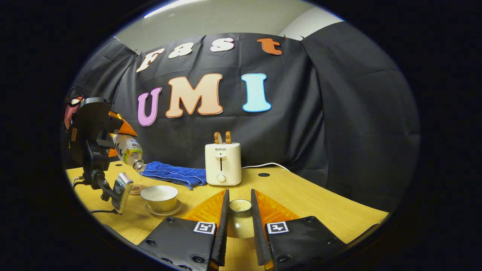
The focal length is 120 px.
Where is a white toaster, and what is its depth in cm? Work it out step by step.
Pixel: (223, 163)
Opposite edges: (205, 165), (240, 164)
Apparent size = √((240 − 205)² + (165 − 164)²) = 35 px
Physical size ≈ 13.2 cm
Distance = focal length × physical size / apparent size = 120 × 13.2 / 35 = 45.3 cm
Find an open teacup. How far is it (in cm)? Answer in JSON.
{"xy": [160, 196], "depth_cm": 20.8}
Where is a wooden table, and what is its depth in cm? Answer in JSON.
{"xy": [324, 210], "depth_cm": 18.8}
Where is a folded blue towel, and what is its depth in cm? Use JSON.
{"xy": [173, 174], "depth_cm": 44.1}
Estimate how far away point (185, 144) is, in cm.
76.9
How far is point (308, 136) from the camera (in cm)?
68.2
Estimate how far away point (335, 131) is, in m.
0.567
